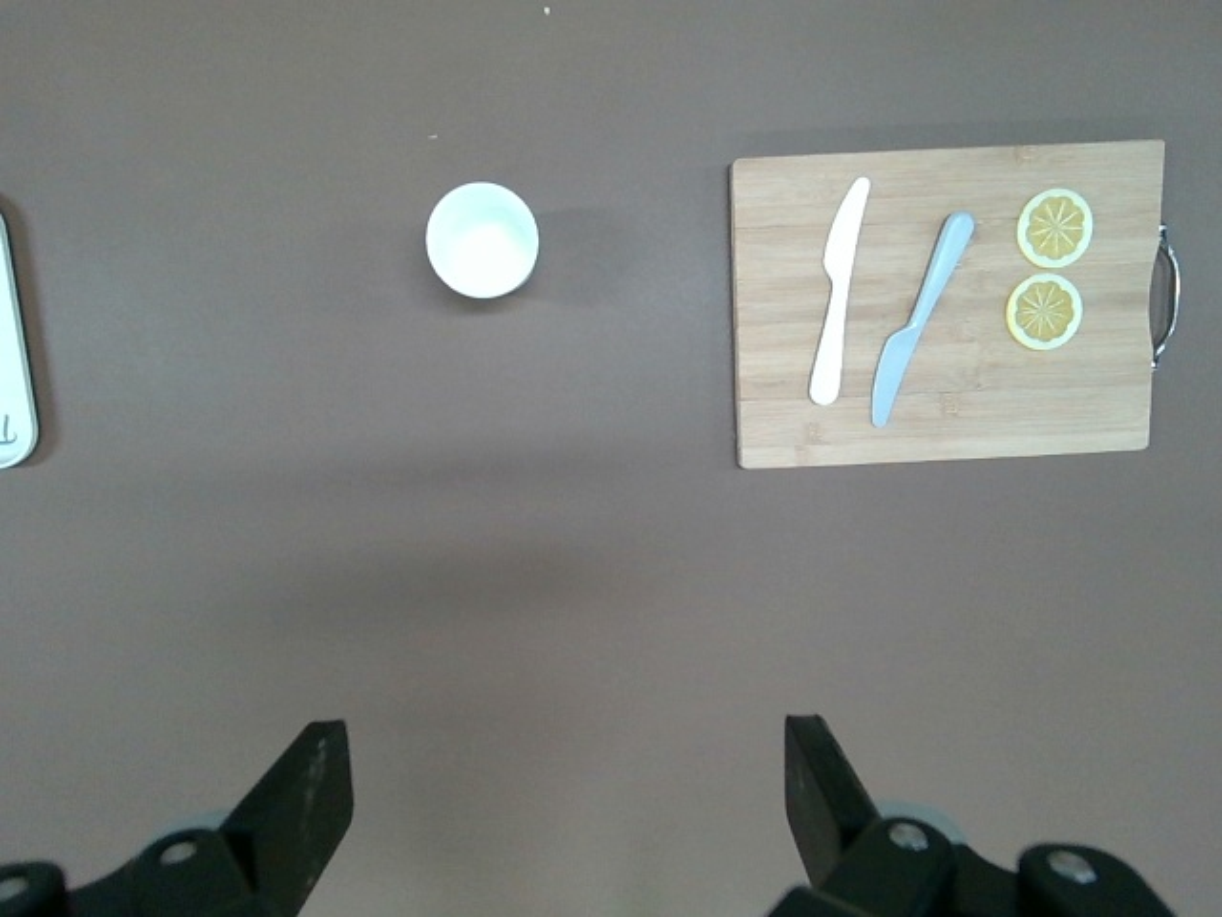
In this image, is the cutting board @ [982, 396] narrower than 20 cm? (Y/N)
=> N
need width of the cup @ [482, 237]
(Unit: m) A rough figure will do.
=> About 0.08 m, judging by the image.
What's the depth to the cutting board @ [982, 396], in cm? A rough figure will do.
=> It's 58 cm away.
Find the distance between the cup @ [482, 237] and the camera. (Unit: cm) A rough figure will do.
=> Approximately 52 cm.
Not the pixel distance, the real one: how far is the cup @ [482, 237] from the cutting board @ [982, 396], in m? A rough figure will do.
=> It's about 0.40 m.
